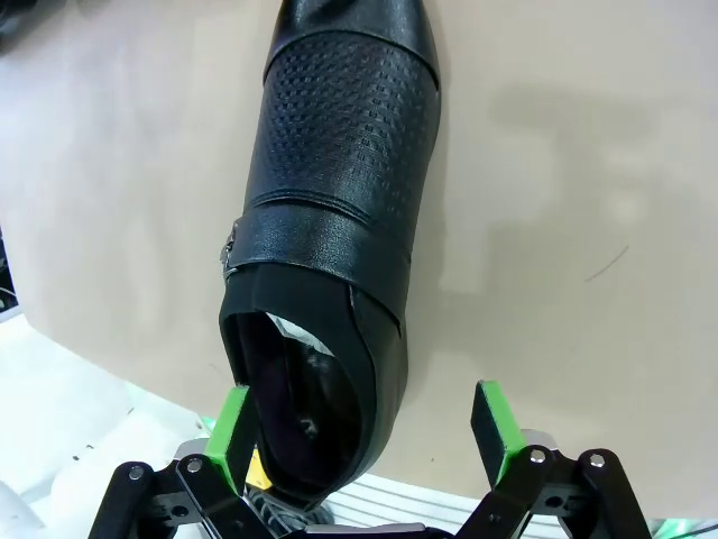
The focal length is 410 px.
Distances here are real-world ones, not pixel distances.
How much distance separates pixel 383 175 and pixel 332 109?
3.2 cm

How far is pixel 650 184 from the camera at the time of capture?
0.15 m

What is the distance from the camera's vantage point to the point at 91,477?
39.5 cm

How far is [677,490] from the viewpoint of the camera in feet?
0.62

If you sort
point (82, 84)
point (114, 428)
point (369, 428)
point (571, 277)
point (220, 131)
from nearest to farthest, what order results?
point (369, 428), point (571, 277), point (220, 131), point (82, 84), point (114, 428)

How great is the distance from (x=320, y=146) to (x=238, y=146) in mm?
110

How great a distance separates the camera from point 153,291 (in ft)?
0.99

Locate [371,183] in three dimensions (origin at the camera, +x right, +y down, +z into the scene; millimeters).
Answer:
(5, -33, 140)

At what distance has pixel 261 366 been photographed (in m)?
0.16

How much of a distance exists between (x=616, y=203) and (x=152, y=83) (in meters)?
0.29

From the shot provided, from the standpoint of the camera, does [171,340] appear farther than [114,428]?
No

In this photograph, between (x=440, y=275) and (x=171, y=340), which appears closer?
(x=440, y=275)

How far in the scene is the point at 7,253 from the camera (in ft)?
1.39

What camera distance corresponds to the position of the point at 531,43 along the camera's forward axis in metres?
0.15

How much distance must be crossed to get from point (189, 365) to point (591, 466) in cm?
30.7

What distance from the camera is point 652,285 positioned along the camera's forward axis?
0.17 m

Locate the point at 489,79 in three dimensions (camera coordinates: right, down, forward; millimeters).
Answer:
(61, -92, 167)

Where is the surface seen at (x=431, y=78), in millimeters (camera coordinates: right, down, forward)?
(30, -83, 155)

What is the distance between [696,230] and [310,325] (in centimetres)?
18.6

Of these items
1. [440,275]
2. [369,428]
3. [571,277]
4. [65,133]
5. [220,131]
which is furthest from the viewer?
[65,133]

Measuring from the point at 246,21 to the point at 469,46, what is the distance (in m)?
0.13

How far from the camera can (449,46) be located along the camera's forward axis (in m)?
0.17

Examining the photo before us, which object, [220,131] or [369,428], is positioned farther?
[220,131]
